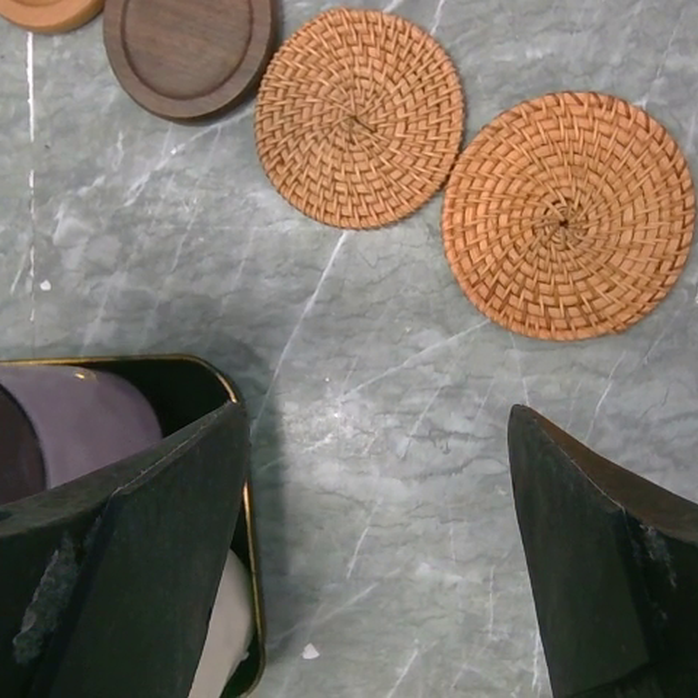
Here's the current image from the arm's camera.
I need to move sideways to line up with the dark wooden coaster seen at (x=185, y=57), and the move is 98 millimetres left.
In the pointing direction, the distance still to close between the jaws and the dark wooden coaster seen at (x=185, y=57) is 198 millimetres.
